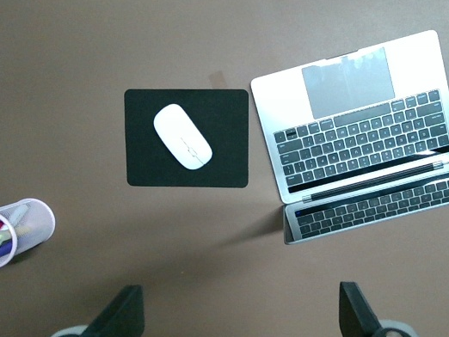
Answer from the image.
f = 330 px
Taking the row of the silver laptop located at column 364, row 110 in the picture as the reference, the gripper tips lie below it.
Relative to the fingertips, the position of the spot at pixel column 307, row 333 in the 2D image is lower.
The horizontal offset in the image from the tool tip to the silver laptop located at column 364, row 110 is 17.0 cm right.
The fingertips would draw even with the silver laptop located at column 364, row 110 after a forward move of 38.0 cm.
